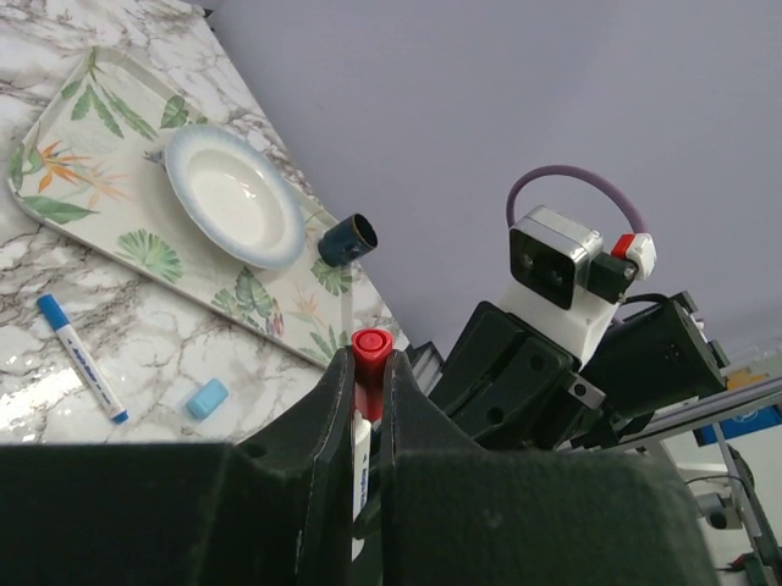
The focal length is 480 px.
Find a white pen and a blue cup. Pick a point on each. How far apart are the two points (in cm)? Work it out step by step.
White pen: at (50, 308), depth ≈ 39.3 cm
Blue cup: at (351, 238), depth ≈ 73.7 cm
Offset across the image ≈ 24.1 cm
Depth offset = 73.7 − 39.3 = 34.4 cm
Straight-line distance = √(offset across the image² + depth offset²) = √(24.1² + 34.4²) = 42.0 cm
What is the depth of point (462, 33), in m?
0.763
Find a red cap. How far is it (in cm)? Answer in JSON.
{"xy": [373, 344], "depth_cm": 13.8}
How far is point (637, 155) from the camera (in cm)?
73.8
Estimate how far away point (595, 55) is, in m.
0.714
